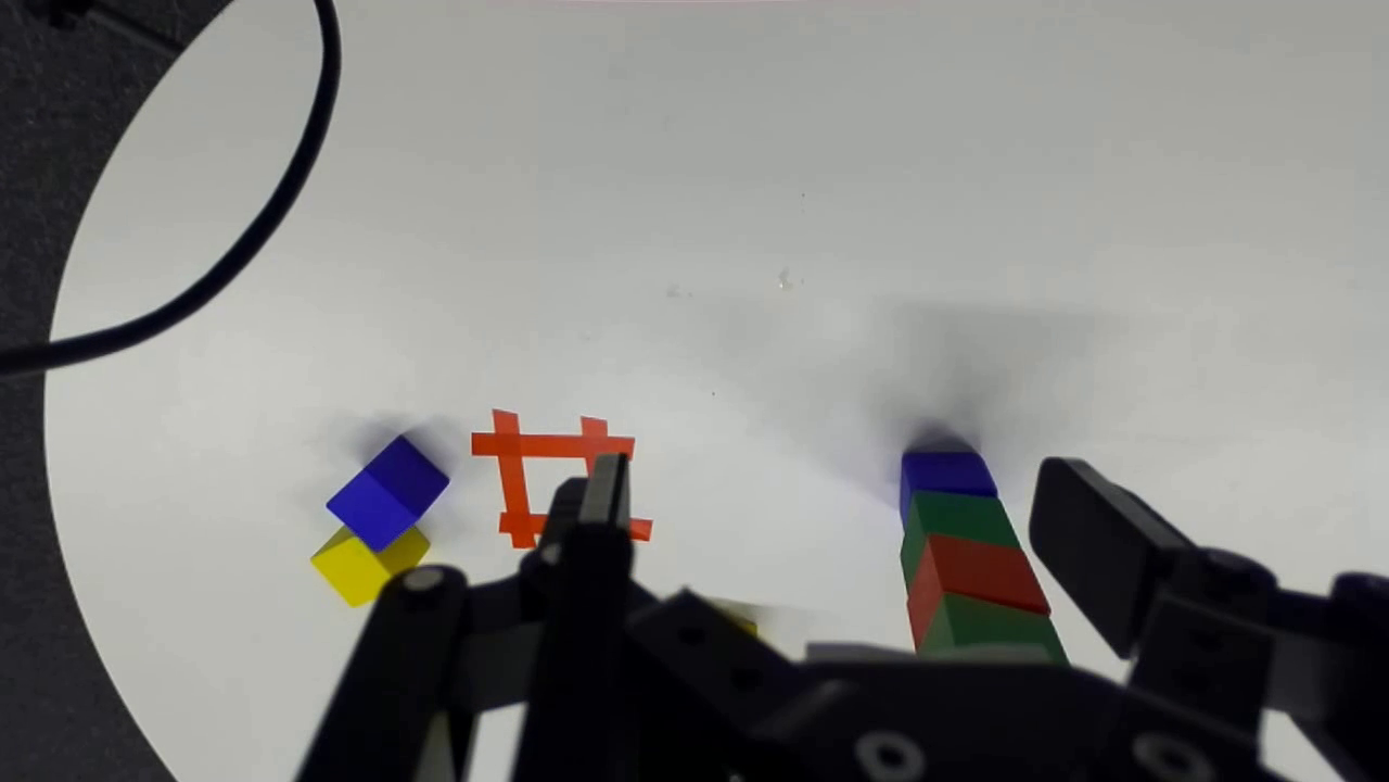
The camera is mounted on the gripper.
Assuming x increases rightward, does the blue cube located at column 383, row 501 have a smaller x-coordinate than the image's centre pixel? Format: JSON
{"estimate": "yes"}
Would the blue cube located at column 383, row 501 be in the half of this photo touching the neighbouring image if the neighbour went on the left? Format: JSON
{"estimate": "yes"}
